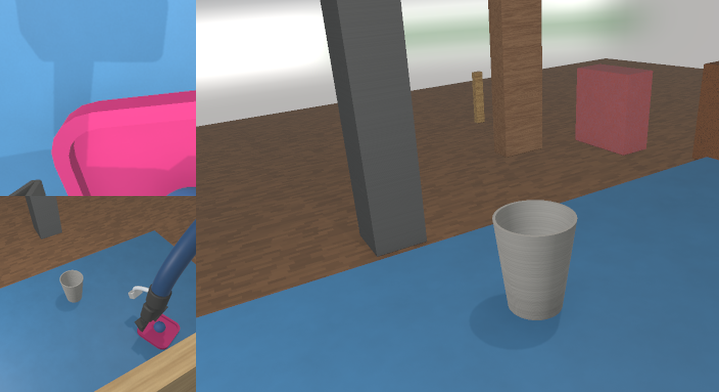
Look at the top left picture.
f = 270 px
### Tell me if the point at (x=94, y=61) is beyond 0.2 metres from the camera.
no

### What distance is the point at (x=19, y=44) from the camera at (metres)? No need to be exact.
0.12

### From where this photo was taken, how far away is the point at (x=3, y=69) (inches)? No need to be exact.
5

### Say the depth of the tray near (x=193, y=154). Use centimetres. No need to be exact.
12

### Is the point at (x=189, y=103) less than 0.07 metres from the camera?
no

